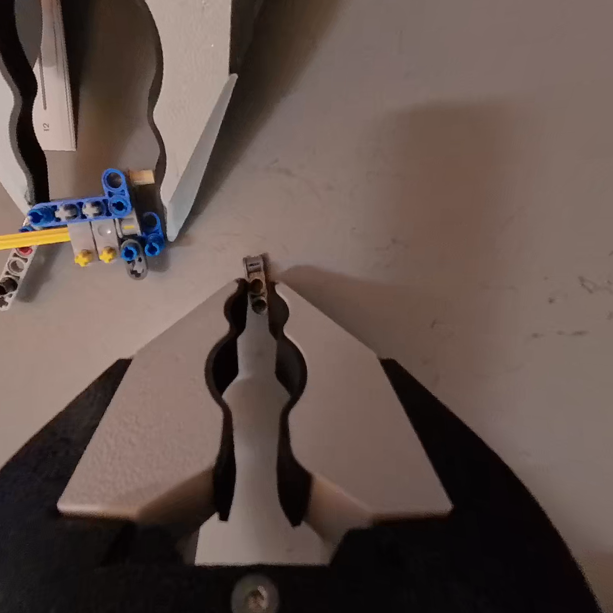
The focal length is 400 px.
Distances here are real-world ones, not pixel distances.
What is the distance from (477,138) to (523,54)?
32mm

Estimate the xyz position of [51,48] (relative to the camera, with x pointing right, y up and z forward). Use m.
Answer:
(-0.098, 0.097, 0.145)

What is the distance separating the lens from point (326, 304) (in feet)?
0.529

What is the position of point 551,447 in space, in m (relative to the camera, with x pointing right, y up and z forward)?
(0.094, -0.057, 0.166)

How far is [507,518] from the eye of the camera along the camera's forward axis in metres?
0.066

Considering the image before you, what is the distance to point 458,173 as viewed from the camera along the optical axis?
0.161 meters

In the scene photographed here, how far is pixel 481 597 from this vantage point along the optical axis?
5.5 centimetres

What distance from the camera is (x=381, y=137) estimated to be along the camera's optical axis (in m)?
0.159

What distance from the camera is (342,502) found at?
65mm

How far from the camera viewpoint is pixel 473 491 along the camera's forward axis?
0.069 meters

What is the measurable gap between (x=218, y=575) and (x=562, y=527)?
172 millimetres

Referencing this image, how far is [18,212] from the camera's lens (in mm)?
155

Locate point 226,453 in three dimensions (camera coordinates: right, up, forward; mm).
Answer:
(-16, -28, 71)

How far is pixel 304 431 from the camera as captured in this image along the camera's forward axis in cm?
7.7
